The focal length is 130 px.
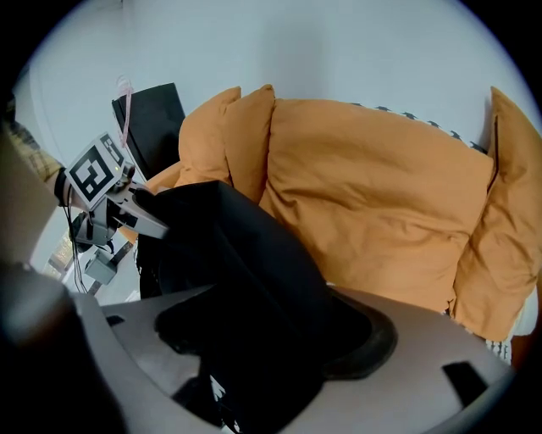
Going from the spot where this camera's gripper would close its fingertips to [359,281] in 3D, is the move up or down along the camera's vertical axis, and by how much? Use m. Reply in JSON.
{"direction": "down", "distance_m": 0.041}

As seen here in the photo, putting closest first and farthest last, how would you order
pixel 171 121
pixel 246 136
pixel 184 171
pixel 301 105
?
pixel 301 105 < pixel 246 136 < pixel 184 171 < pixel 171 121

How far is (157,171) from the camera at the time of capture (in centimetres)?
60.0

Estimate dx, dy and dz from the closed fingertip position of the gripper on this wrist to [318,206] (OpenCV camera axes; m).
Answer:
(0.089, -0.078, 0.107)

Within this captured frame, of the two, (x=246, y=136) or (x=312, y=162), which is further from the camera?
(x=246, y=136)

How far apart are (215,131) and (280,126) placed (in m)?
0.249

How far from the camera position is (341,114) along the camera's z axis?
0.167 meters

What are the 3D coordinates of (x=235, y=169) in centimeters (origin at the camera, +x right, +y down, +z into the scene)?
(-11.0, -15.7, 37.3)

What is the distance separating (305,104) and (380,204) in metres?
0.234

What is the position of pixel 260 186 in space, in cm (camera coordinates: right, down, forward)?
(-3.3, -9.9, 36.6)

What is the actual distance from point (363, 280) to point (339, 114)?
27.7 centimetres

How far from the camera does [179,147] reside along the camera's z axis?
460mm

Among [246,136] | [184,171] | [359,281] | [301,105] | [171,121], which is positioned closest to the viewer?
[359,281]

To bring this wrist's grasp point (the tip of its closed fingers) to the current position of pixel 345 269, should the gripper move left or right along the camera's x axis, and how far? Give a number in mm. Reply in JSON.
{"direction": "right", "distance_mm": 122}

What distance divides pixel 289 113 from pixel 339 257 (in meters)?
0.295

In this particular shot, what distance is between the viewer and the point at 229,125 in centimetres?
31.1

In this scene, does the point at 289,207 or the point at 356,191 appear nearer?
the point at 356,191

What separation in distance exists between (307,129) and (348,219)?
17.5cm

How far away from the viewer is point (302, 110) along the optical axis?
0.203 metres

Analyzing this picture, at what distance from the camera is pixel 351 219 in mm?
189

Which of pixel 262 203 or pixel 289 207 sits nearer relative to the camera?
pixel 289 207

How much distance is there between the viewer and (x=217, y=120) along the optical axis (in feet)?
1.108

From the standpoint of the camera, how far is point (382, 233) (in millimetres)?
162

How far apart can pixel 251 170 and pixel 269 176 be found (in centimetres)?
8.3

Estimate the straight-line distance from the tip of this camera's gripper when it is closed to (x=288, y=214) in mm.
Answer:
150

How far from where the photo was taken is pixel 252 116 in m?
0.273

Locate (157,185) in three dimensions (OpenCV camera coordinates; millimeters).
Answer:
(-542, -169, 477)
